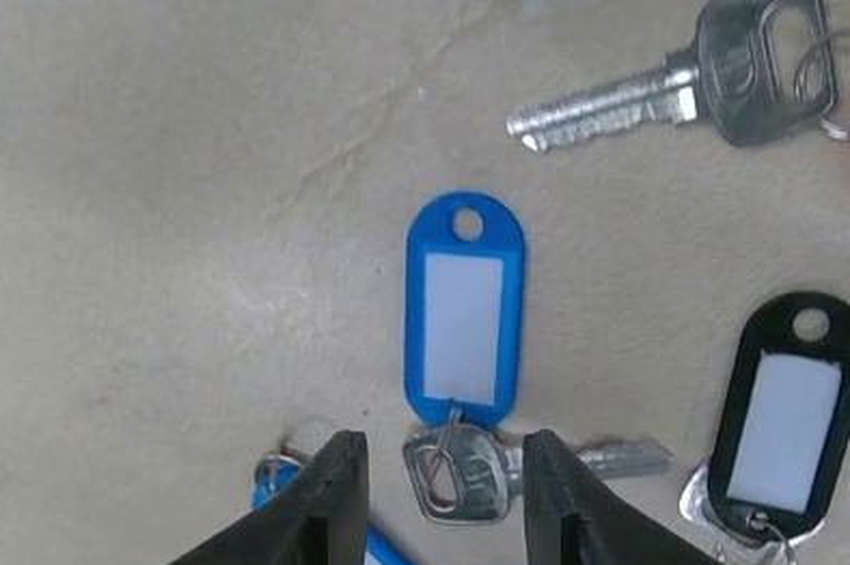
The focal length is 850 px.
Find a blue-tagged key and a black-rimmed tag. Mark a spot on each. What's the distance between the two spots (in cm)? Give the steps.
Blue-tagged key: at (467, 246), depth ≈ 15.6 cm
Black-rimmed tag: at (803, 365), depth ≈ 14.8 cm
Offset in the image plane ≈ 6.3 cm
Depth offset = 15.6 - 14.8 = 0.8 cm
Straight-line distance = √(offset in the image plane² + depth offset²) = √(6.3² + 0.8²) = 6.4 cm
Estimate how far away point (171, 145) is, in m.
0.16
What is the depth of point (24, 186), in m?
0.17
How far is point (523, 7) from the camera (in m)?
0.14
